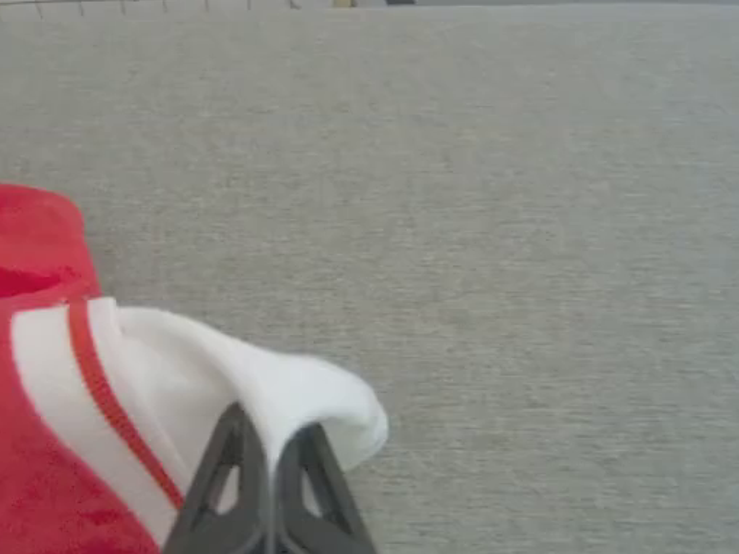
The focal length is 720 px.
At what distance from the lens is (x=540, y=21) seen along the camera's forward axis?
14.71 inches

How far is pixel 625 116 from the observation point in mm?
312

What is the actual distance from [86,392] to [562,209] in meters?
0.192

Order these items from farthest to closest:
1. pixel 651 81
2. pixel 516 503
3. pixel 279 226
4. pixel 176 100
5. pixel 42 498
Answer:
pixel 651 81 → pixel 176 100 → pixel 279 226 → pixel 516 503 → pixel 42 498

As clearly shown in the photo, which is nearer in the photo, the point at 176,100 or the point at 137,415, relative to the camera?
the point at 137,415

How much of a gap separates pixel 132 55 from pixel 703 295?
24.8 cm

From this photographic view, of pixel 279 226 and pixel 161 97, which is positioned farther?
pixel 161 97

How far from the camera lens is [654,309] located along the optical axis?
0.775 feet

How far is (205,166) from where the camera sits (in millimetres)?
265

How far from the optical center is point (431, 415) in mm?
199

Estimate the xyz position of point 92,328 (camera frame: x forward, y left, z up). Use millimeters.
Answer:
(120, 48, -9)

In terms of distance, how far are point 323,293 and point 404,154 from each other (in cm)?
7.9

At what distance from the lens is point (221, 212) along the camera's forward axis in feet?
0.812

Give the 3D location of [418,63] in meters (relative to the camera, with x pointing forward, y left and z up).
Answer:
(0.332, -0.021, 0.092)

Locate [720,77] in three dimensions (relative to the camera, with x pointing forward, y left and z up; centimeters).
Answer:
(34.4, -14.8, 8.4)

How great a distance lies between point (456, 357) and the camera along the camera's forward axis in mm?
213

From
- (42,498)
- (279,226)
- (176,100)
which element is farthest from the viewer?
(176,100)

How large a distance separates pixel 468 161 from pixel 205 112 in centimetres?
10.5

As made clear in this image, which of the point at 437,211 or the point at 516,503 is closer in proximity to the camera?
the point at 516,503

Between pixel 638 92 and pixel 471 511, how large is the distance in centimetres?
21.4

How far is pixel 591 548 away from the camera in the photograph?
0.587 ft

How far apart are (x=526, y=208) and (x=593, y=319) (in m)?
0.051

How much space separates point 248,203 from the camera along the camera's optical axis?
25.2 centimetres
